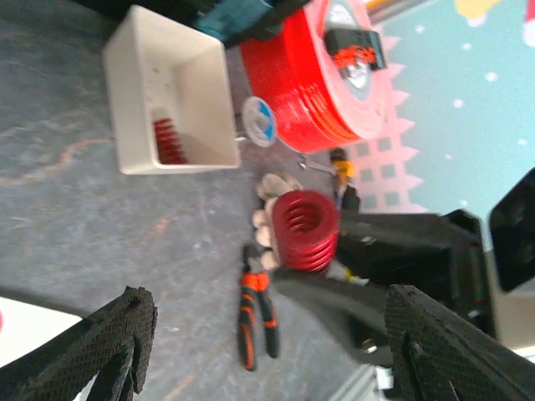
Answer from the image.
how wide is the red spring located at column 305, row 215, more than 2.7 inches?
No
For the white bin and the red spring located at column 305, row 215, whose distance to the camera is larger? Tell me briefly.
The white bin lies farther out.
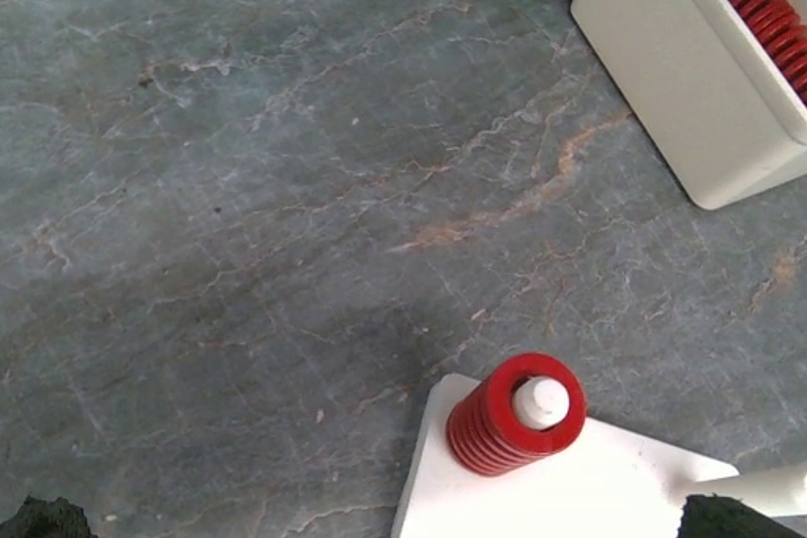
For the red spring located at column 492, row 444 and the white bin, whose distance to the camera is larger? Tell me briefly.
The white bin lies farther out.
